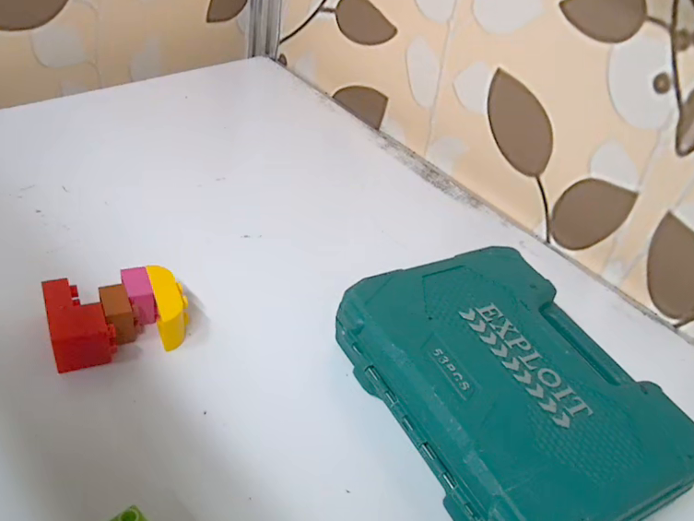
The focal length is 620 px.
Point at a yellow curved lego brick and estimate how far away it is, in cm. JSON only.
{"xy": [168, 293], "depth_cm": 49.2}
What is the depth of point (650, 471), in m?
0.418
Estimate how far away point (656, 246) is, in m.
0.634
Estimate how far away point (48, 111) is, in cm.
71.0
